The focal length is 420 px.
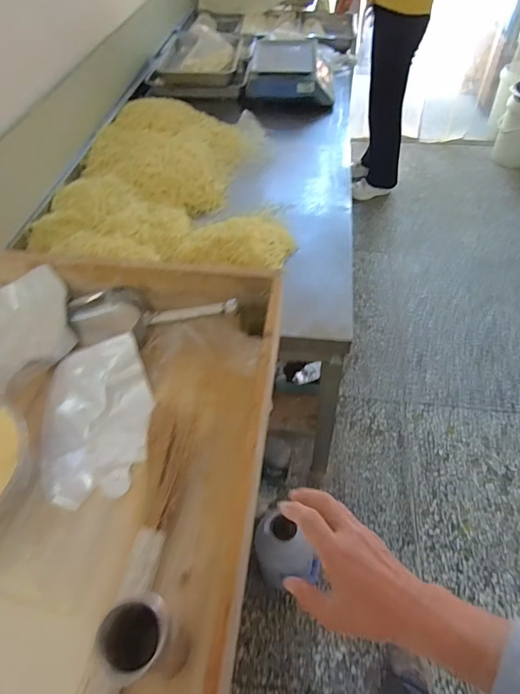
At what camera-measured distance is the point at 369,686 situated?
1.135 m

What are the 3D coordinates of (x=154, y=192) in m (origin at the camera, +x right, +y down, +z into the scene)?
(-0.283, -0.420, 1.141)

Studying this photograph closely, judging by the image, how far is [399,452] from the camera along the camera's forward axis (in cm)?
152.2

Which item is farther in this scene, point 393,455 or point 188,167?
point 393,455

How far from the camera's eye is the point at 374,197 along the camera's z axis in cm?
254.3

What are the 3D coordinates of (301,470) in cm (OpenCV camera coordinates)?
(12.2, 35.4, 121.9)

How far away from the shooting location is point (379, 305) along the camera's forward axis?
6.422 feet

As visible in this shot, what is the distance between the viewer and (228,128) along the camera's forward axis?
142.8cm

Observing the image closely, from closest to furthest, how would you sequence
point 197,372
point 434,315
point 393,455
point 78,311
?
point 197,372 < point 78,311 < point 393,455 < point 434,315

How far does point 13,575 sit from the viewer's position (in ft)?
1.969

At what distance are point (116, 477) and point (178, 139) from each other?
3.550 ft

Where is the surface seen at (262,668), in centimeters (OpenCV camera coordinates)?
(1.0, 86.9, 117.5)

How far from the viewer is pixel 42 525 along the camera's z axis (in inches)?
25.01

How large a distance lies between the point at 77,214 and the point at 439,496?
4.680 feet

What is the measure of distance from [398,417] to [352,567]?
1.348 meters

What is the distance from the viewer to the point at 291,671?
1.170 metres

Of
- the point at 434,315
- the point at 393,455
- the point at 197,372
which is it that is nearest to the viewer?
the point at 197,372

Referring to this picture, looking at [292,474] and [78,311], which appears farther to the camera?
[292,474]

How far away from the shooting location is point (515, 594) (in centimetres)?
125.6

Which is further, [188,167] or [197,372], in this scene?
[188,167]

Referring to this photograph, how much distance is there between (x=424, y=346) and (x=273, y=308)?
1.229m

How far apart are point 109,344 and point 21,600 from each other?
0.380 meters

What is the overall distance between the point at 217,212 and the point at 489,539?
133.6cm
